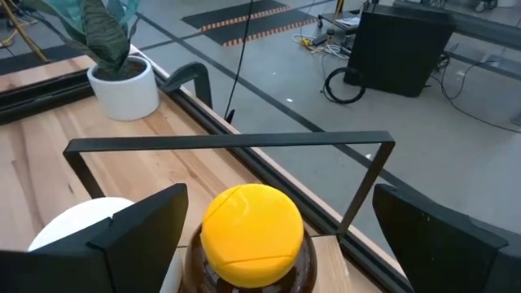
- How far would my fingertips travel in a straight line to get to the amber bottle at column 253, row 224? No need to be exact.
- About 2 centimeters.
